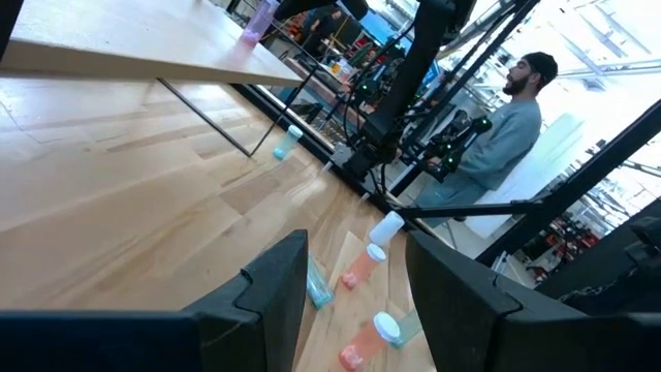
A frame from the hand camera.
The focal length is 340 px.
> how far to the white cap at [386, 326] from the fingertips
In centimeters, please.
around 22.7 centimetres
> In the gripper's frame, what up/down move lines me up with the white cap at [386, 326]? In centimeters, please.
down: 16.7 centimetres
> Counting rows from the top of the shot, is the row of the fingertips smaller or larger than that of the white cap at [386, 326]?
smaller
